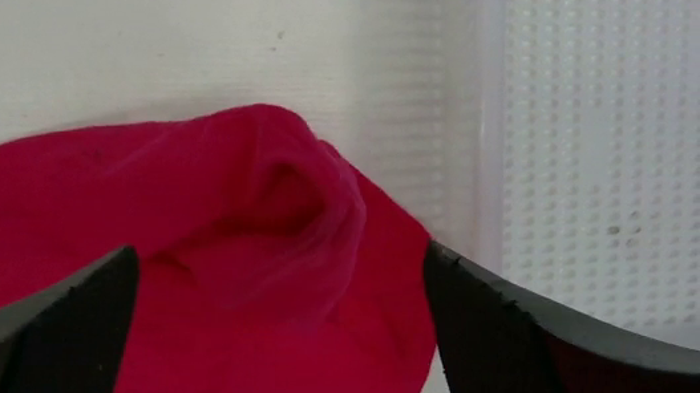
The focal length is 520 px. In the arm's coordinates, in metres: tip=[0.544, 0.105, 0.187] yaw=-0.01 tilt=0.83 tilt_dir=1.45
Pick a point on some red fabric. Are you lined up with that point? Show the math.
Red fabric: at (279, 352)
Going straight down, the gripper lands at: (250, 199)
Gap right in the picture ~ 0.019 m
Gap up in the picture ~ -0.098 m
Picture right, in the arm's axes = (cos(yaw), sin(yaw)) = (cos(-0.01), sin(-0.01)) = (1.000, -0.010)
Picture up, in the arm's axes = (-sin(yaw), cos(yaw)) = (0.010, 1.000)
Move = gap right * picture right + gap up * picture up = 0.019 * (1.000, -0.010) + (-0.098) * (0.010, 1.000) = (0.018, -0.098) m
Goal = tip + move = (0.544, 0.105) + (0.018, -0.098) = (0.562, 0.007) m
Length of the move = sqrt(0.018**2 + (-0.098)**2) = 0.100 m
Lined up (within 0.02 m)? 0.100 >= 0.02, so no
